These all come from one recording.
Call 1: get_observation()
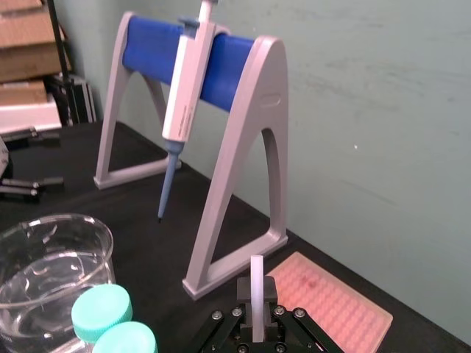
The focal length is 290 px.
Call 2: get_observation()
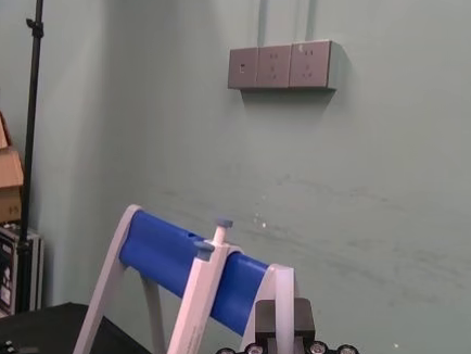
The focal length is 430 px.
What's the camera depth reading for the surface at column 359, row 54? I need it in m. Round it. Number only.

0.75

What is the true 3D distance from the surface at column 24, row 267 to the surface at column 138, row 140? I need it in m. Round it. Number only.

0.47

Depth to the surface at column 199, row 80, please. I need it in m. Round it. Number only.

1.06

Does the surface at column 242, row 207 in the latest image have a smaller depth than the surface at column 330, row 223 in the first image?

No.

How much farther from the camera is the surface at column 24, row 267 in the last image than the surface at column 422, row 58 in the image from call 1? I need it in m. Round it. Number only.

0.74

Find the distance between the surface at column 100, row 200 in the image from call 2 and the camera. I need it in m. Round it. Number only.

1.42

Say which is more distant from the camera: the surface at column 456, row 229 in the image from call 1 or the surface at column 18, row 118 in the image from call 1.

surface at column 18, row 118 in the image from call 1

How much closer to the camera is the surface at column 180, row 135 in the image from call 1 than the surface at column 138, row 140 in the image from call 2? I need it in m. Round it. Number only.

0.95

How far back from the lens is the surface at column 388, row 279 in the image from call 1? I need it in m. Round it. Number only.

0.66

